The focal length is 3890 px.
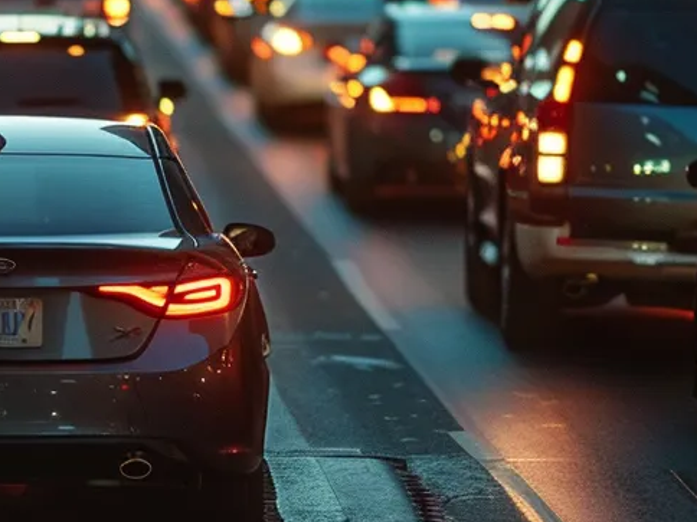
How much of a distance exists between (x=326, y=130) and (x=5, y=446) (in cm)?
2444

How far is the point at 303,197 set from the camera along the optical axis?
27.5 metres

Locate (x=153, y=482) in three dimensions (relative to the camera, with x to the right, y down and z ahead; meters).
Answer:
(-0.55, 0.63, 11.03)

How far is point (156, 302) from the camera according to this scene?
11.0 m

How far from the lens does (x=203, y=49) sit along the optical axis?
55.4 meters

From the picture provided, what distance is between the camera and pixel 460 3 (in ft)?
99.9

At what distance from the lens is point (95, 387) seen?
10.8 meters

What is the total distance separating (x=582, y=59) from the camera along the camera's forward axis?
1673 centimetres

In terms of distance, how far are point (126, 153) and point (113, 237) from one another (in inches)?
36.3

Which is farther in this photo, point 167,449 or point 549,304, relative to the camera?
point 549,304

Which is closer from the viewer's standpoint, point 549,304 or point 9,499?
point 9,499

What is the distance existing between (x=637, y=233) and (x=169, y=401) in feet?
19.9

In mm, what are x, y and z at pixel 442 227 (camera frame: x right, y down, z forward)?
(603, -213, 25102)

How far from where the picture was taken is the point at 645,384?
53.5 feet

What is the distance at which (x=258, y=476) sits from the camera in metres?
11.2

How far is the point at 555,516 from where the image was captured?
12292 mm

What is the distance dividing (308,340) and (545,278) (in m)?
1.30

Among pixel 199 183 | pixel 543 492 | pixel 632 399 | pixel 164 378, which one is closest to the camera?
pixel 164 378

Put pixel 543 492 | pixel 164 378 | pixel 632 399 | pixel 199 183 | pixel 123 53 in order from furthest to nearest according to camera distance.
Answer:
pixel 199 183 → pixel 123 53 → pixel 632 399 → pixel 543 492 → pixel 164 378

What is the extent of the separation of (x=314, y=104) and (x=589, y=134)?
18838 mm

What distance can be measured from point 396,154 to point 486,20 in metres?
3.06

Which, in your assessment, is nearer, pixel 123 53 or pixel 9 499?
pixel 9 499

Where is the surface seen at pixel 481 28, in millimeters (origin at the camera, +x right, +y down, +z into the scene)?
(939, -1651, 27645)
